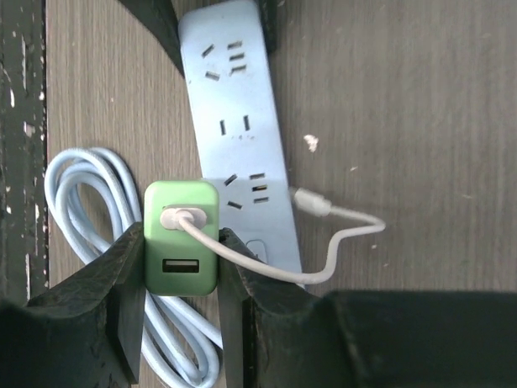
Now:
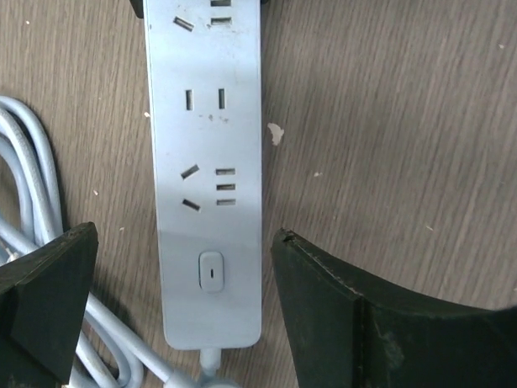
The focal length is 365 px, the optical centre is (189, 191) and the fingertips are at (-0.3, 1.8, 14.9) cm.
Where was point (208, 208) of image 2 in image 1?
[247, 206]
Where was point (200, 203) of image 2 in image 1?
[241, 203]
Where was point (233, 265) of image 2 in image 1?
[273, 250]
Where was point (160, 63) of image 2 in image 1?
[198, 105]
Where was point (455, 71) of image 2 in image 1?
[451, 63]
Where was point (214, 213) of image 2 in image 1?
[253, 209]
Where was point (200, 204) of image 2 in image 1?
[241, 203]
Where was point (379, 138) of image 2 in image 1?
[399, 130]
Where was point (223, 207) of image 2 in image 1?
[259, 204]
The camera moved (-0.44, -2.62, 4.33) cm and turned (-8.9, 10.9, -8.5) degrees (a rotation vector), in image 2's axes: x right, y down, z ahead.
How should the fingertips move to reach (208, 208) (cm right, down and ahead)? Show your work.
Match in image 1: (247, 206)
Lens distortion: small
With the camera's turn undone = (247, 206) rotated by (8.9, -10.9, 8.5) degrees = (179, 153)
Parallax in y = 153 - 208 = -55 px
Pixels from centre = 153 - 191 = -38 px
Depth = (focal length * move down - pixels from centre * move ahead) / parallax = (365 * (-2.62) - (-38) * 4.33) / (-55) = (-956.3 - (-164.54)) / (-55) = -791.76 / (-55) = 14.4 cm
Right of the camera = (x - centre x) * depth / focal length = (208 - 189) * 14.4 / 365 = 0.7 cm
Down from the camera = (y - centre y) * depth / focal length = (208 - 191) * 14.4 / 365 = 0.7 cm
From the fingertips = (right, down, depth) - fingertips = (0.7, 0.7, 14.4) - (-0.3, 1.8, 14.9) = (1.0, -1.1, -0.5) cm
Between the fingers? maybe
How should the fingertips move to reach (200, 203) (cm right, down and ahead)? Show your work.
Match in image 1: (241, 203)
Lens distortion: small
With the camera's turn undone = (241, 203) rotated by (8.9, -10.9, 8.5) degrees = (173, 149)
Parallax in y = 149 - 203 = -54 px
Pixels from centre = 149 - 191 = -42 px
Depth = (focal length * move down - pixels from centre * move ahead) / parallax = (365 * (-2.62) - (-42) * 4.33) / (-54) = (-956.3 - (-181.86)) / (-54) = -774.44 / (-54) = 14.3 cm
Right of the camera = (x - centre x) * depth / focal length = (200 - 189) * 14.3 / 365 = 0.4 cm
Down from the camera = (y - centre y) * depth / focal length = (203 - 191) * 14.3 / 365 = 0.5 cm
From the fingertips = (right, down, depth) - fingertips = (0.4, 0.5, 14.3) - (-0.3, 1.8, 14.9) = (0.7, -1.3, -0.6) cm
Between the fingers? maybe
